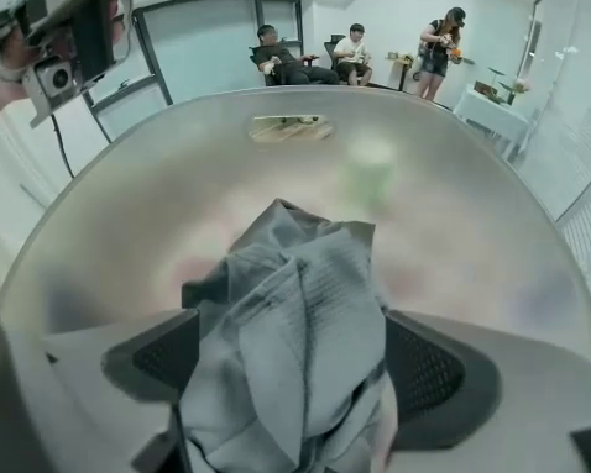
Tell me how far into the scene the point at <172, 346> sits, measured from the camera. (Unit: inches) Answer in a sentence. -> Measured from the camera, the point at <172, 346> is 2.4 in away.
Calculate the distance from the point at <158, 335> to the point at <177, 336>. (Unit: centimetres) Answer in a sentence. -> The direct distance between the point at <158, 335> and the point at <177, 336> works out to 1.1 cm.
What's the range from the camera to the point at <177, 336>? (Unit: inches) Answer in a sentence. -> The z-distance from the camera to the point at <177, 336> is 2.5 in.
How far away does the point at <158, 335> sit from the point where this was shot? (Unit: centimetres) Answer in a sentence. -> The z-distance from the camera to the point at <158, 335> is 5.4 cm.
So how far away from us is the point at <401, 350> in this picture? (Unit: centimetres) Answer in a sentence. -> The range from the camera to the point at <401, 350> is 7.1 cm.
